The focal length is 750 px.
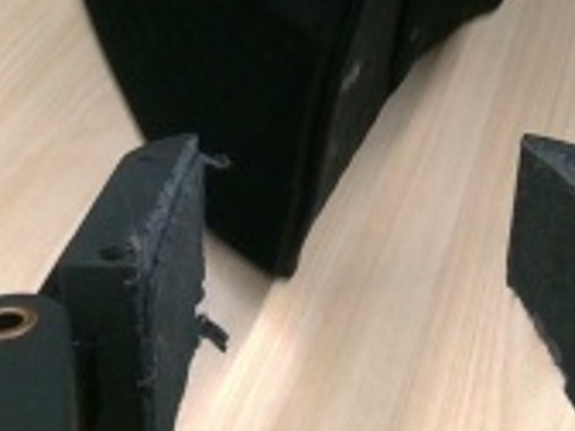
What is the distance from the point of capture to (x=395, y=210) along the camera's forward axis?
0.857 feet

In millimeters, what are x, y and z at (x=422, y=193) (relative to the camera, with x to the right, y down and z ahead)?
(48, -8, 265)

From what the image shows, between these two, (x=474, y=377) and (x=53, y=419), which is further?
(x=474, y=377)

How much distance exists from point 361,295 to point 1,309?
18.1cm

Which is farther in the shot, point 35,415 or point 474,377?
point 474,377

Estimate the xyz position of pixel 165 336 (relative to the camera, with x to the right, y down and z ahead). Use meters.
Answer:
(-0.013, 0.013, 0.084)

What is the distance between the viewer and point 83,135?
0.284 m

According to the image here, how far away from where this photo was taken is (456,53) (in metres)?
0.306

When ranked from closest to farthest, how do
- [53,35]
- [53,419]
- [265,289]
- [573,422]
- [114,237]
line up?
1. [53,419]
2. [114,237]
3. [573,422]
4. [265,289]
5. [53,35]

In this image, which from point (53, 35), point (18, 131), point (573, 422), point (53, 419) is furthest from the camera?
point (53, 35)

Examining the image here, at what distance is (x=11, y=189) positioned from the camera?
27.0cm

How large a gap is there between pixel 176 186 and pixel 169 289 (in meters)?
0.014

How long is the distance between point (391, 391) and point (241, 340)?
0.158ft

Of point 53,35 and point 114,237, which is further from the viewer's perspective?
point 53,35

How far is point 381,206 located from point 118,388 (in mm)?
192

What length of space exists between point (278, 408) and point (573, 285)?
0.478ft

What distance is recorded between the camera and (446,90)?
29.3 cm

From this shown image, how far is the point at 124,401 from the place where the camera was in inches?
3.11

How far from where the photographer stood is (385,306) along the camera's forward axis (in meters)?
0.241

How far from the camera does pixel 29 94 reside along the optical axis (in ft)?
0.975

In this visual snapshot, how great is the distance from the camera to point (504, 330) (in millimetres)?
235

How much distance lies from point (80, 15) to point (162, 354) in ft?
0.899

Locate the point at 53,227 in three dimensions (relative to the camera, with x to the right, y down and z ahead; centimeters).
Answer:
(-8.1, 0.4, 26.0)
